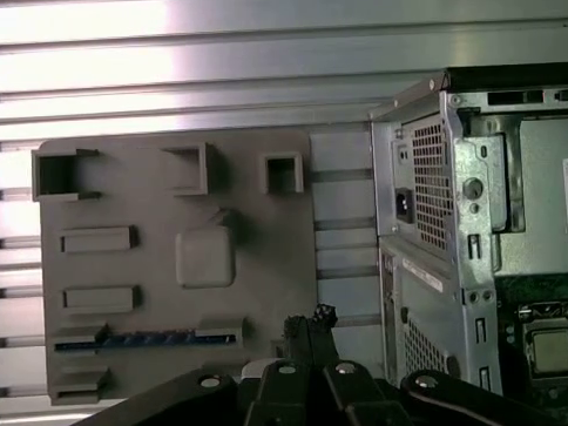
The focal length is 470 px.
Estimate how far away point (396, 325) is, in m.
0.325
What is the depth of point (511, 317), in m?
0.364
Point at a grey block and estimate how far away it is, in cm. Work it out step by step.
Location: (97, 239)
Endpoints: (60, 242), (131, 238)
Size in the image = √((131 - 60)² + (242 - 238)²) = 71 px
True size ≈ 5.7 cm
Depth = focal length · true size / size in the image = 470 · 5.7 / 71 = 37.7 cm
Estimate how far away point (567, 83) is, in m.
0.217
